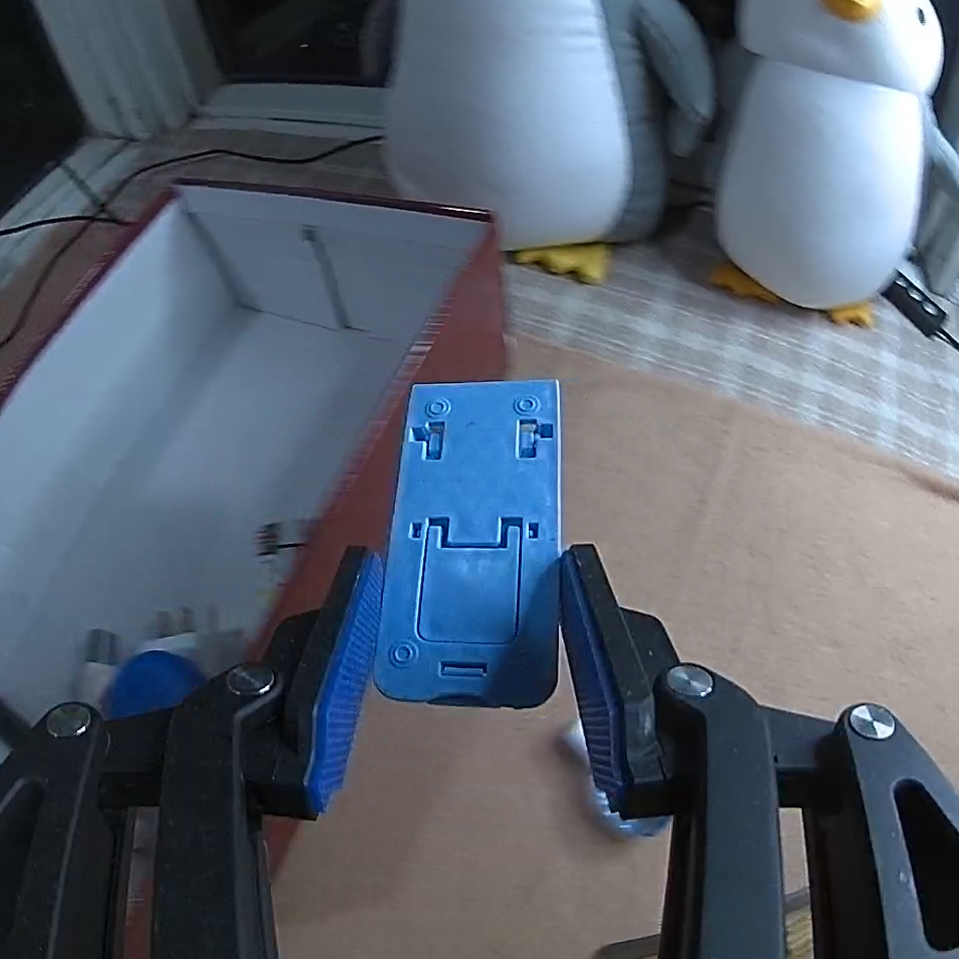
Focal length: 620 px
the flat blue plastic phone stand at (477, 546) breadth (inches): 1.4
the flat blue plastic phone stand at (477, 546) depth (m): 0.121
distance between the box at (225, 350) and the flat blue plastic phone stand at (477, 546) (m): 0.284
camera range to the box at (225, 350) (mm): 355
